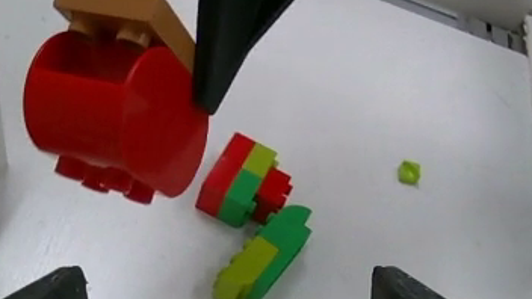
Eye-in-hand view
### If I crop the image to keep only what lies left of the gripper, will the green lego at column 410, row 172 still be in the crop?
no

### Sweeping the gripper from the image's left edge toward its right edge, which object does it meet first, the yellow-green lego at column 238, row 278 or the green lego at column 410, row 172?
the yellow-green lego

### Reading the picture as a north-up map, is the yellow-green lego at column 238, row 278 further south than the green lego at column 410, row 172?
yes

